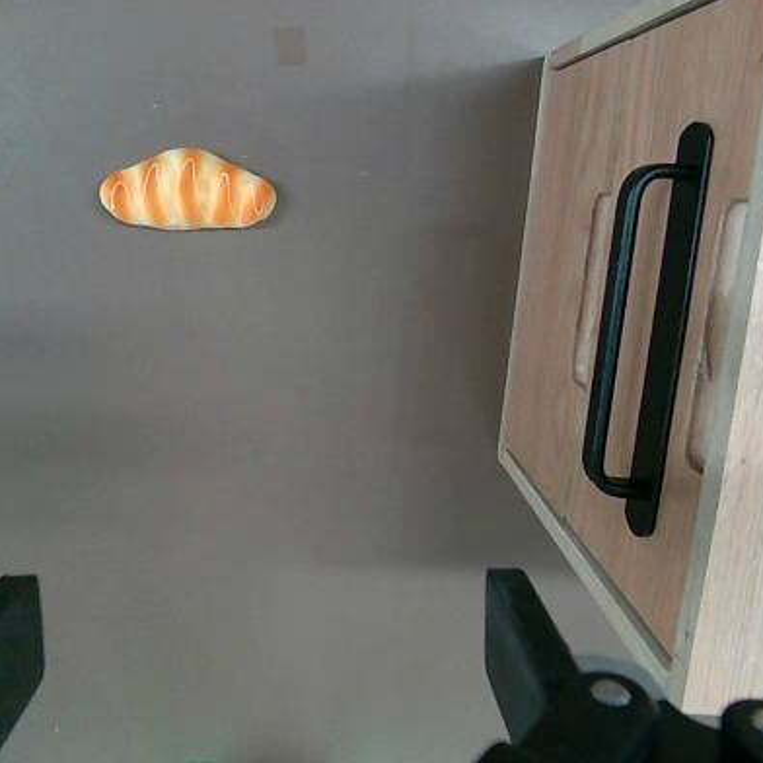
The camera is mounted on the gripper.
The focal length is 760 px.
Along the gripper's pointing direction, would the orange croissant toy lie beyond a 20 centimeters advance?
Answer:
yes
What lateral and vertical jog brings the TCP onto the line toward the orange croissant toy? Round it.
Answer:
9 centimeters left / 7 centimeters up
